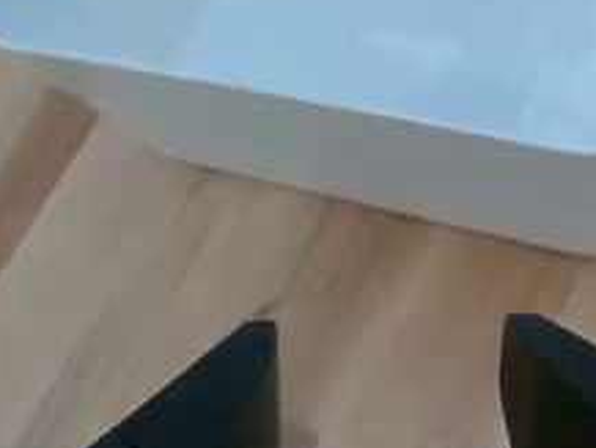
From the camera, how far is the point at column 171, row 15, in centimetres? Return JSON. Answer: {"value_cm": 33.0}
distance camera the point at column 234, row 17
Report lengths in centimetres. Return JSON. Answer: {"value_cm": 32.9}
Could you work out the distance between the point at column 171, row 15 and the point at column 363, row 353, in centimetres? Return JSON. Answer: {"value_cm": 14.7}
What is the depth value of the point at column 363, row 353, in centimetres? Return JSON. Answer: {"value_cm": 27.1}
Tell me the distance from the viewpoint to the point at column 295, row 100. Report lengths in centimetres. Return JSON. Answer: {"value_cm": 21.1}
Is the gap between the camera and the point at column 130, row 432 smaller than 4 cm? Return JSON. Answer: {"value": false}
